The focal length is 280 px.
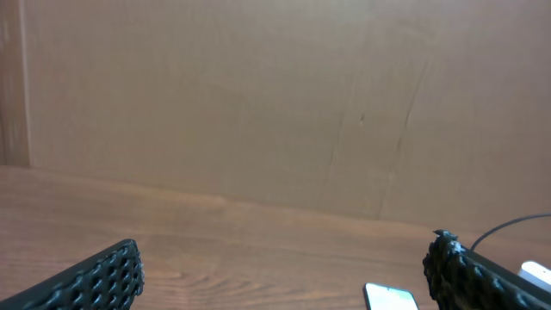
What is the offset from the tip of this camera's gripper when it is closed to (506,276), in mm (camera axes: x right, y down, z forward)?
(58, -4, -27)

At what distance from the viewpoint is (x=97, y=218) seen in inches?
19.79

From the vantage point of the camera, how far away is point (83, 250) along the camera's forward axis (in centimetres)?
42.5

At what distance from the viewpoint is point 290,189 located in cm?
65.1

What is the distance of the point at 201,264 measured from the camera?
438 millimetres

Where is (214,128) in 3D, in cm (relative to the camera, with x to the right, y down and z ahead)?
(-13.3, -5.9, 60.6)

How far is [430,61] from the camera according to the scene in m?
0.58

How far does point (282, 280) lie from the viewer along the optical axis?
43.3 cm

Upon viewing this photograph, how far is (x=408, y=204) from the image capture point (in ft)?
2.20

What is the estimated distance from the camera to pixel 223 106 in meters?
0.59

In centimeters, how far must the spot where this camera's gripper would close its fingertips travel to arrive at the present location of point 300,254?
43.3

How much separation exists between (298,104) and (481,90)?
399 millimetres

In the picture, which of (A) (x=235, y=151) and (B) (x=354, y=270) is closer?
(B) (x=354, y=270)

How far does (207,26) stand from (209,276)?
0.46 m

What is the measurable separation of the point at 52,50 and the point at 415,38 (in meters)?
0.73

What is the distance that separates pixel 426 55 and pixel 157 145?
602 mm

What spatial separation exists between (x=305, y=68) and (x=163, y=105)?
12.12 inches

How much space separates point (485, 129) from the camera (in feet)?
2.05

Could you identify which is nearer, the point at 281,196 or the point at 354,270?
the point at 354,270

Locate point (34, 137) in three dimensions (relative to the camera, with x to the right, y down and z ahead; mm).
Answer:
(-529, -40, 604)

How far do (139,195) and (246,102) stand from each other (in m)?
0.31

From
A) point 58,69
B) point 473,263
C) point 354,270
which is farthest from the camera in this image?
point 58,69

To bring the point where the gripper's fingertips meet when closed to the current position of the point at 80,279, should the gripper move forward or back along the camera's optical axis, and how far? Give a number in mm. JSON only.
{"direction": "back", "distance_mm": 31}

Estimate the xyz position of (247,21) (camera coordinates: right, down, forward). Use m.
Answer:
(-0.056, -0.263, 0.547)

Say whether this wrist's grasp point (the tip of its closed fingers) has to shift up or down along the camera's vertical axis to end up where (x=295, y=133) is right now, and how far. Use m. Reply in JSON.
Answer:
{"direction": "up", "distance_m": 0.082}

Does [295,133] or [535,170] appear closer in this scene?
[295,133]

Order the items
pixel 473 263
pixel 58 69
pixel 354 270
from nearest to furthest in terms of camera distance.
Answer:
pixel 473 263 < pixel 354 270 < pixel 58 69
